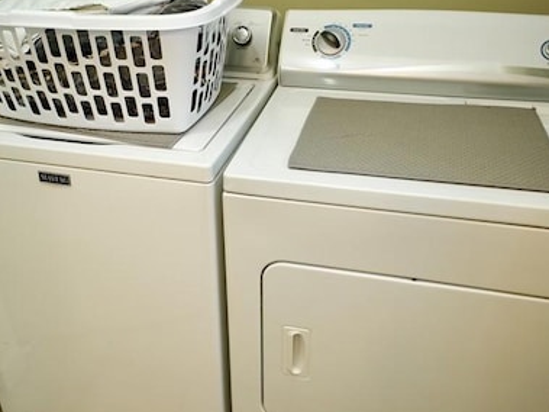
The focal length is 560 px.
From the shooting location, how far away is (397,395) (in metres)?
1.22

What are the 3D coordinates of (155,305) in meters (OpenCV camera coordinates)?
(-0.27, 0.22, 1.26)

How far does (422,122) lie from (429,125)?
2 centimetres

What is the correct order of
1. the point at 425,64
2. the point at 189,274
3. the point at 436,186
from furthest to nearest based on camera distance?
the point at 425,64 > the point at 189,274 > the point at 436,186

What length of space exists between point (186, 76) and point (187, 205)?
0.84 ft

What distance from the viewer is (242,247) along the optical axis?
3.71ft

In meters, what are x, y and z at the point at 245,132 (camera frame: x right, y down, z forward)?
(-0.07, -0.16, 1.25)

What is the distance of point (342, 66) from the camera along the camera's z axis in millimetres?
1447

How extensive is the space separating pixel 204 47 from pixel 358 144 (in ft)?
1.23

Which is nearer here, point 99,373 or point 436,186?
point 436,186

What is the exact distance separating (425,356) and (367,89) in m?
0.68

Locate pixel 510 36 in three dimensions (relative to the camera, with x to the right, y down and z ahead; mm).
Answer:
(585, -419, 1394)

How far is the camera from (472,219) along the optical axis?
3.22 feet

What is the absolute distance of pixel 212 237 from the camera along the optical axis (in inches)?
44.4

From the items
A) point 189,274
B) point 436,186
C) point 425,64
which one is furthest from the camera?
point 425,64

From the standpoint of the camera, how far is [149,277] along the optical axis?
1224 mm

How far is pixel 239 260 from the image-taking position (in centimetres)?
115

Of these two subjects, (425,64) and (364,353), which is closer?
(364,353)

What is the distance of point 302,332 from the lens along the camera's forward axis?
120cm

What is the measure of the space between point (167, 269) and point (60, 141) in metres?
0.35

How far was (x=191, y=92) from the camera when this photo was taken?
1155 mm

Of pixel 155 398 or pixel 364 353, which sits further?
pixel 155 398

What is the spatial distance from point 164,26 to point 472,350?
0.86 m
